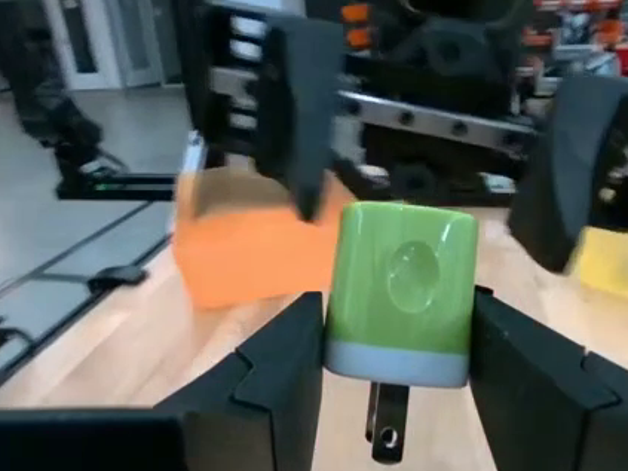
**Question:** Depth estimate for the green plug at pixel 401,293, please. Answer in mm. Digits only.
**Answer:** 93

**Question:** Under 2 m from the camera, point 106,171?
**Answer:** yes

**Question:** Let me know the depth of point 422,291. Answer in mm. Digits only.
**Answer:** 93

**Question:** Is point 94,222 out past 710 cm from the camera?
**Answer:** no

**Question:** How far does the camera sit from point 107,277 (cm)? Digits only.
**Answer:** 51.3

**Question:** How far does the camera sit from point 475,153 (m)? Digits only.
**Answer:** 0.190

